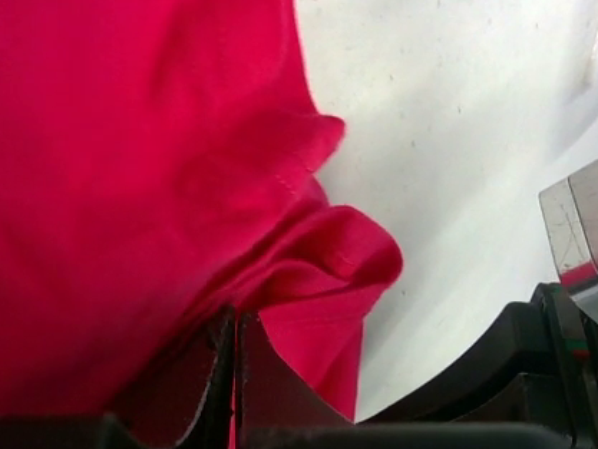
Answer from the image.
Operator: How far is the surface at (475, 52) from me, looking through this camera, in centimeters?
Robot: about 26.1 cm
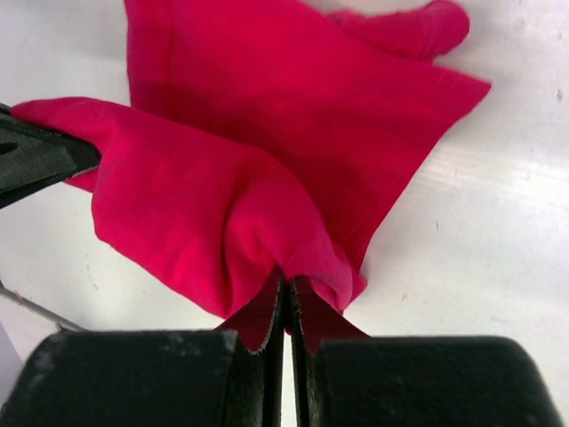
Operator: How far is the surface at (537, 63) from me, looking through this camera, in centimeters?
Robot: about 16.6 cm
